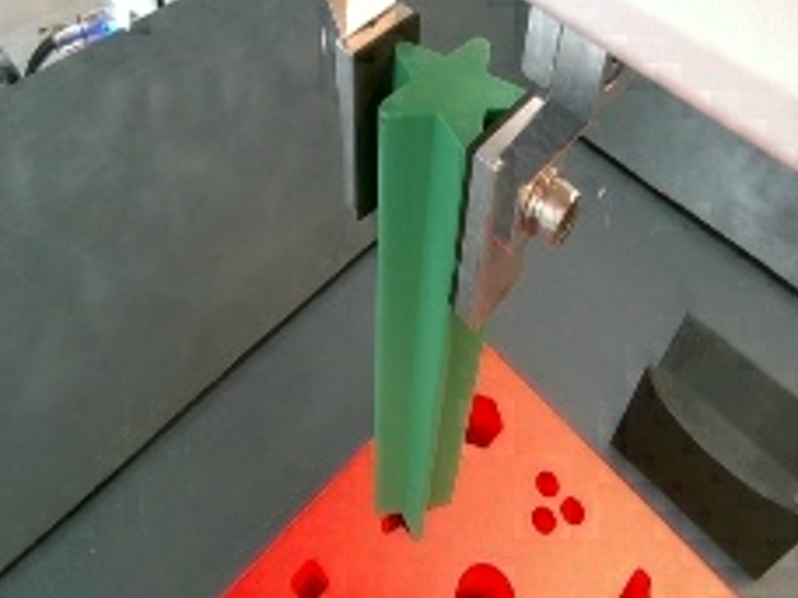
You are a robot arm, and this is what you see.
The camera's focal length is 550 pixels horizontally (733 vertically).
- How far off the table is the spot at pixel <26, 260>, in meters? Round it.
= 0.10
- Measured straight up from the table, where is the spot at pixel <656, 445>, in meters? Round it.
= 0.03
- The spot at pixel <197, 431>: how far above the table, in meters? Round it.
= 0.00
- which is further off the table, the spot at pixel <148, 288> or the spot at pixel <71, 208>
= spot at pixel <71, 208>
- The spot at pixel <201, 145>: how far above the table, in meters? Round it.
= 0.10
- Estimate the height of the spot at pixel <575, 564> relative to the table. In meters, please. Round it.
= 0.05
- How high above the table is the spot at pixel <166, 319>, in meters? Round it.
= 0.05
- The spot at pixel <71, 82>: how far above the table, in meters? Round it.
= 0.15
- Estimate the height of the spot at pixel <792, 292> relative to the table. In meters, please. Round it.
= 0.00
